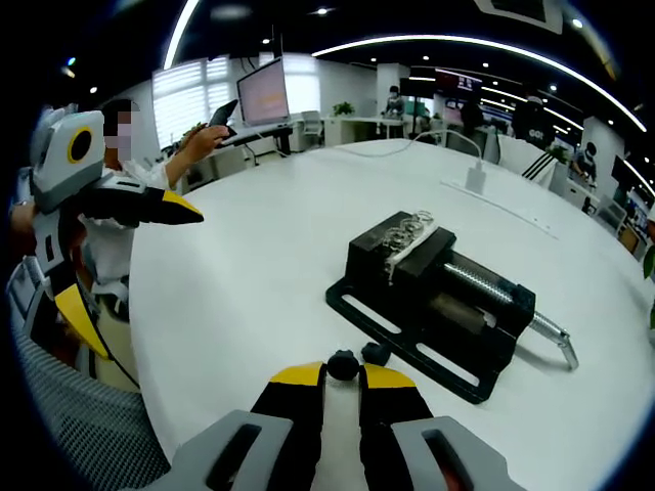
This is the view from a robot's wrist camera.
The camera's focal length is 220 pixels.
the rubber stopper at pixel (343,362) distance from the vise at pixel (440,297) - 82mm.
sensor-to-rubber stopper at pixel (343,362) distance - 114mm.
dist the point at (163,274) to the point at (444,376) - 302mm.
3D distance between the point at (329,250) and the point at (459,137) - 1969mm.
lens-to-vise at pixel (440,297) distance - 141mm.
far object the point at (459,137) vs the point at (337,74) - The point at (337,74).
the point at (444,376) depth value - 115mm.
point-to-point distance the point at (337,74)–the point at (471,231) - 5778mm.
